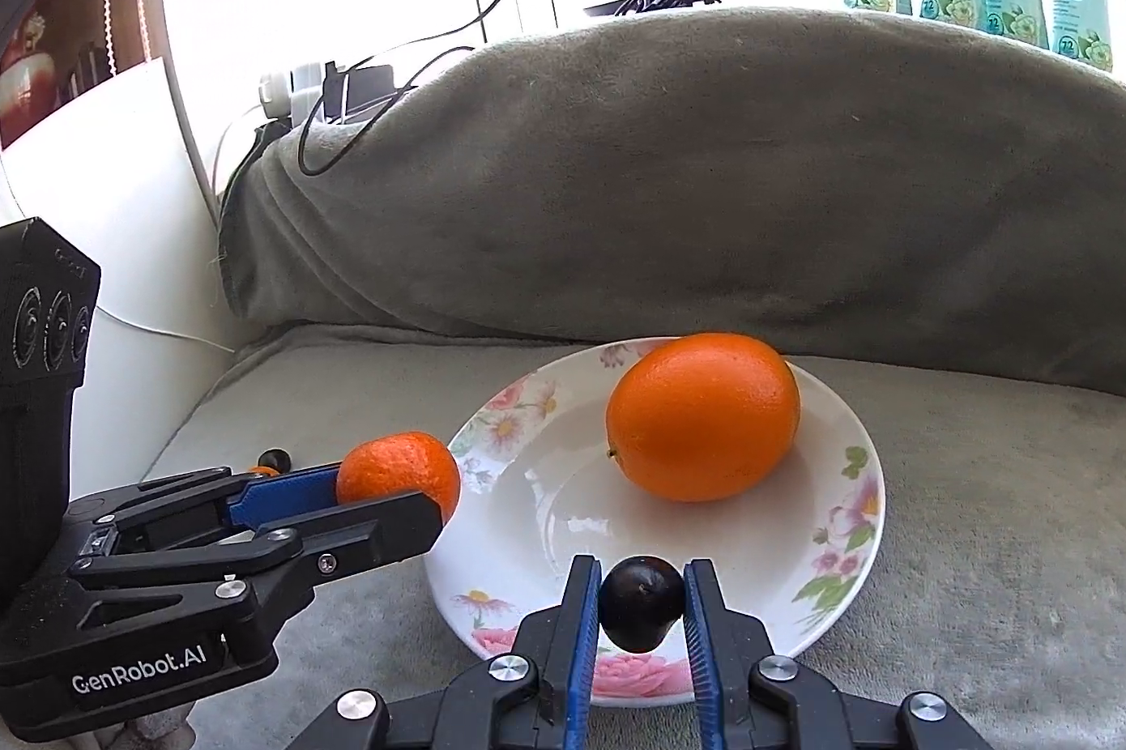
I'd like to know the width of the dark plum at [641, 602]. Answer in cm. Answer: About 2 centimetres, judging by the image.
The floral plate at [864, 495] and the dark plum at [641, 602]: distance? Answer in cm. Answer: Straight line: 10 centimetres.
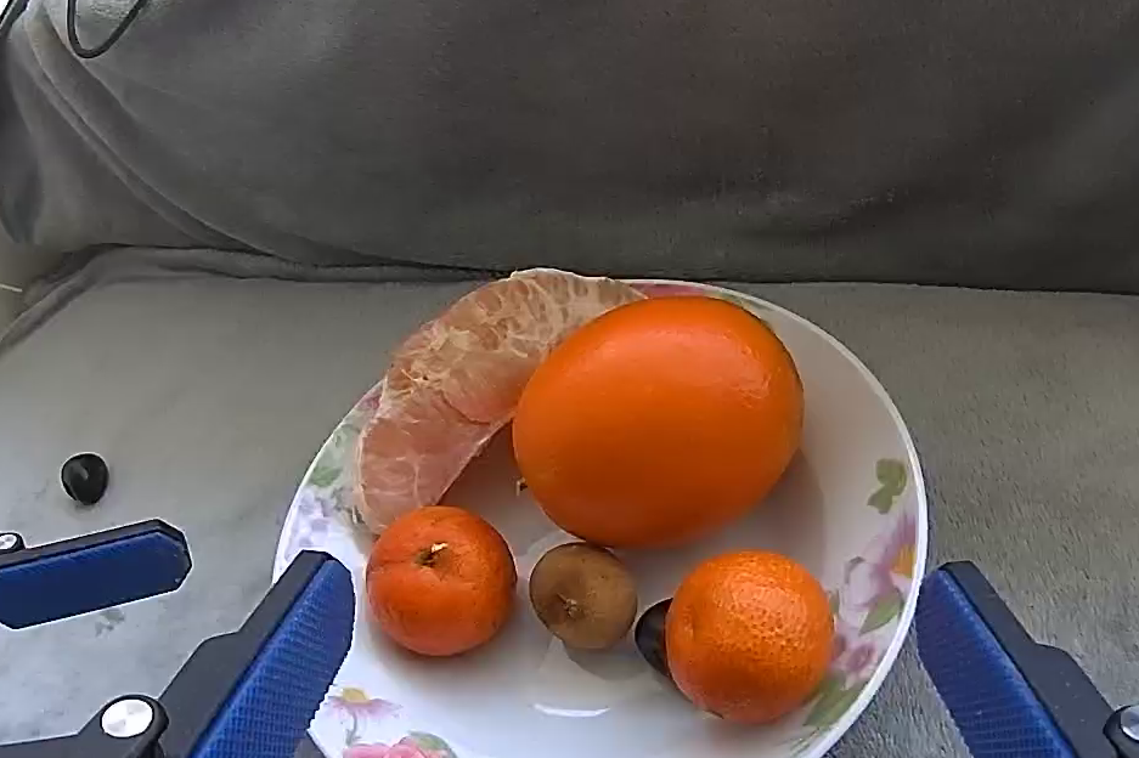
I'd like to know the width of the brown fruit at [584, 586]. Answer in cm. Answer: About 3 centimetres, judging by the image.
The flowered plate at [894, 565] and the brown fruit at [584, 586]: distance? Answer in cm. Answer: Straight line: 7 centimetres.
